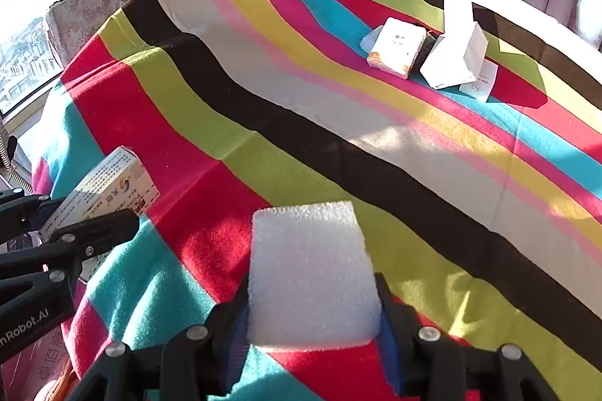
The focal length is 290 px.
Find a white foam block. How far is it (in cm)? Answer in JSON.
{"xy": [310, 273], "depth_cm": 10.3}
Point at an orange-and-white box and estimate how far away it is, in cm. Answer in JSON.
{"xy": [396, 47], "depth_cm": 29.5}
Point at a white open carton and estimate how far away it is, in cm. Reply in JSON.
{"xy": [454, 54], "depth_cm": 25.6}
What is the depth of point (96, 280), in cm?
13.5
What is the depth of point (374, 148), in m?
0.224
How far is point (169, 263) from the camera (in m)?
0.150
